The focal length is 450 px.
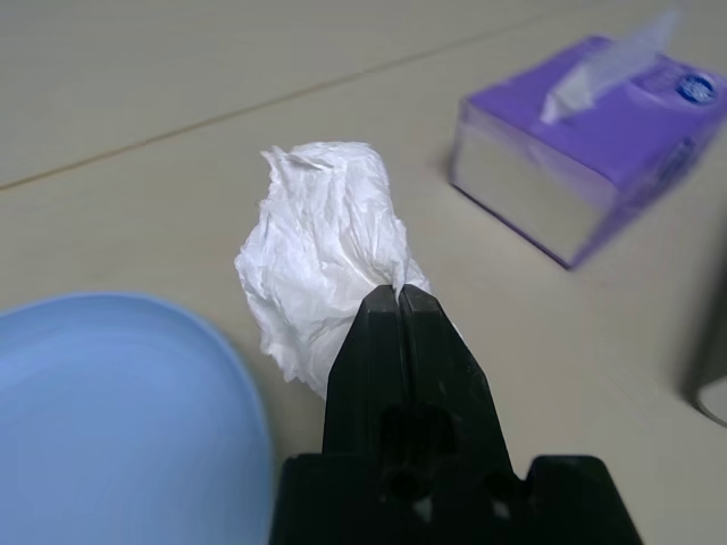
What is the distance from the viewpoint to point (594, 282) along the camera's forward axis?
0.249 m

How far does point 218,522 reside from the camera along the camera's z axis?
0.555 ft

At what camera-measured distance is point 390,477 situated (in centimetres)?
6.0

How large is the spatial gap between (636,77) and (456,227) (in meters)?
0.132

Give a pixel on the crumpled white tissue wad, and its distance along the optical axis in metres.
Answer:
[324,249], 0.137 metres

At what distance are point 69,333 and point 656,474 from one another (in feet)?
0.920

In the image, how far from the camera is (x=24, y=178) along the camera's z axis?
33.6 cm

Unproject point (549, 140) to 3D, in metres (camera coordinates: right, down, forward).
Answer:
(0.093, -0.066, 0.220)

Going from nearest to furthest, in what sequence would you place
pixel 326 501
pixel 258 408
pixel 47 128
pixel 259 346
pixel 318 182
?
pixel 326 501, pixel 318 182, pixel 258 408, pixel 259 346, pixel 47 128

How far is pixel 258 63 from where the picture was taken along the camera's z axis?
0.426 metres

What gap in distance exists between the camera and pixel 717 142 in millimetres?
318

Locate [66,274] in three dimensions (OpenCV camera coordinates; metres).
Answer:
(-0.181, 0.000, 0.273)

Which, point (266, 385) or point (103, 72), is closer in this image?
point (266, 385)

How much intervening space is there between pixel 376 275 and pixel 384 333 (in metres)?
0.038

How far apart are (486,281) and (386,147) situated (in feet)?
0.454

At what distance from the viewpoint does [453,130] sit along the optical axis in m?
0.340

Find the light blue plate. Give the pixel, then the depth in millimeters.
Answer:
(108, 421), 201 millimeters

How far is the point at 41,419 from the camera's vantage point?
0.673 feet

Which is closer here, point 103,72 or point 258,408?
point 258,408
